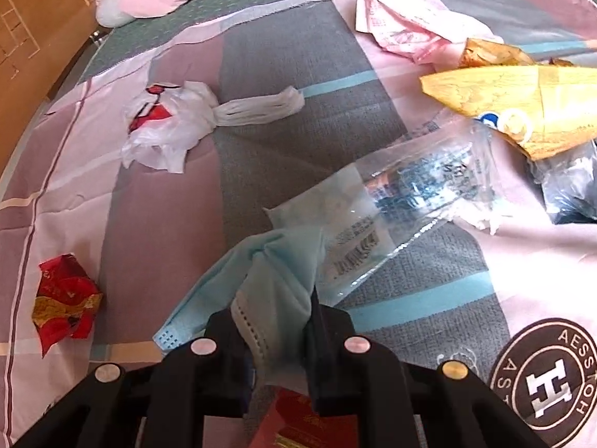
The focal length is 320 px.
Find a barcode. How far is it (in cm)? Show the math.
Location: (359, 255)
Opposite edges: (336, 271), (378, 239)
Size in the image = √((378 - 336)² + (271 - 239)²) = 53 px
Actual size ≈ 2.6 cm
Depth = focal length · actual size / size in the image = 320 · 2.6 / 53 = 15.7 cm
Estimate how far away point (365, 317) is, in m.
0.163
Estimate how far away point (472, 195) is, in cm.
14.4
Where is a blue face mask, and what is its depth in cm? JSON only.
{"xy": [266, 278], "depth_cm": 9.4}
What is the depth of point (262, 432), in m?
0.126
